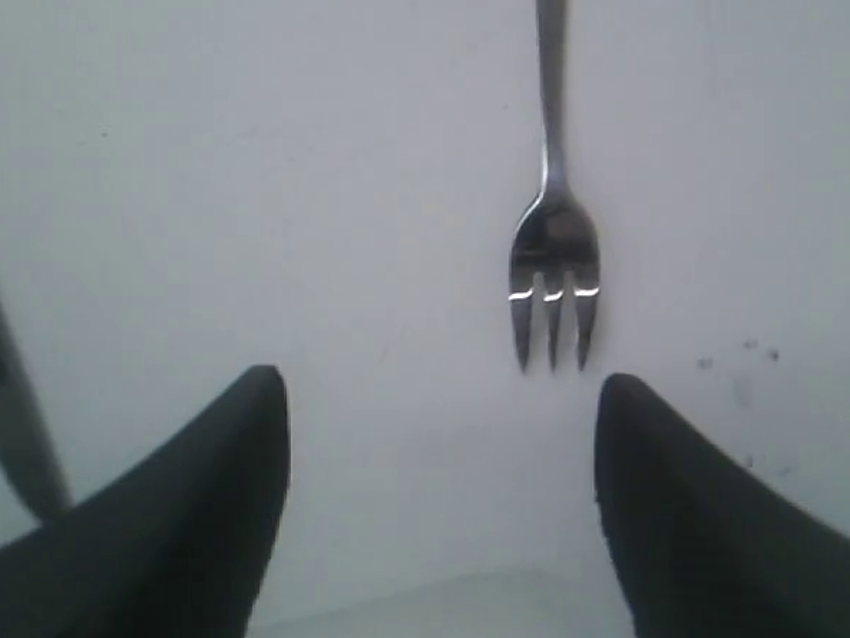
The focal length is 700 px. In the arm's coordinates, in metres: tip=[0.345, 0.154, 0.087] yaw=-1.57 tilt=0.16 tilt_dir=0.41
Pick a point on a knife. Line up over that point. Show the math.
Knife: pixel (15, 422)
Spot straight below the gripper: (454, 322)
Offset right in the image ≈ -0.133 m
Offset up in the image ≈ -0.036 m
Image right, in the arm's axes = (cos(yaw), sin(yaw)) = (cos(-1.57), sin(-1.57)) = (0.001, -1.000)
Image up, in the arm's axes = (-sin(yaw), cos(yaw)) = (1.000, 0.001)
Move = offset right × image right + offset up × image up = -0.133 × (0.001, -1.000) + (-0.036) × (1.000, 0.001) = (-0.036, 0.133) m
Target = tip + move = (0.345, 0.154) + (-0.036, 0.133) = (0.309, 0.287) m
Distance to move = √((-0.036)² + 0.133²) = 0.138 m
Lined up already (within 0.02 m)? 0.138 ≥ 0.02, so no
